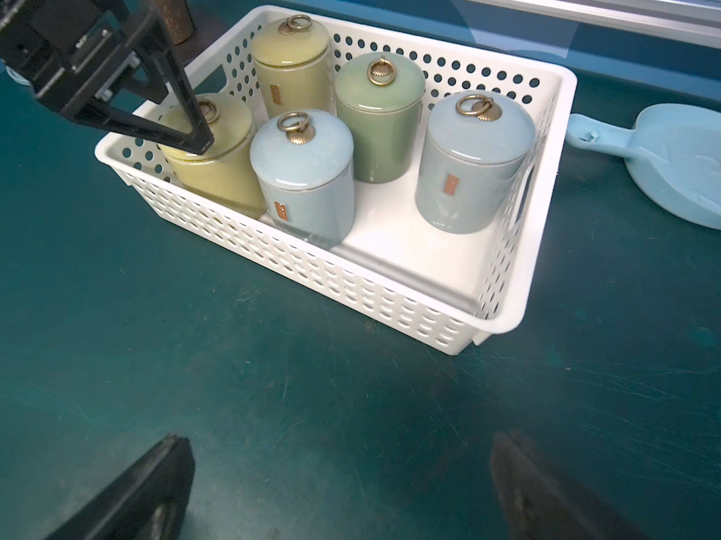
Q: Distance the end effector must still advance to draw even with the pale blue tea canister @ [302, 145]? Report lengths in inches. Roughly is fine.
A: 8 in
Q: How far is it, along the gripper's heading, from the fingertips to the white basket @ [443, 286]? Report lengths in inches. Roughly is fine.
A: 8 in
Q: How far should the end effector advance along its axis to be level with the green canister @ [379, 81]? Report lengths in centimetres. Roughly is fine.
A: 26 cm
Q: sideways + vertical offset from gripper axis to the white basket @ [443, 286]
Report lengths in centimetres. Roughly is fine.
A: right: 9 cm and down: 5 cm
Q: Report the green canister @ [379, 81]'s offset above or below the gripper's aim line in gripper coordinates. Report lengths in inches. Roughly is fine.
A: up: 4 in
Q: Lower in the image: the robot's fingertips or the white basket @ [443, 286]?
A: the robot's fingertips
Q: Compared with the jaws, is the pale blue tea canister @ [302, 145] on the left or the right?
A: left
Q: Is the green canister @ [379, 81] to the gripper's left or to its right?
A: right
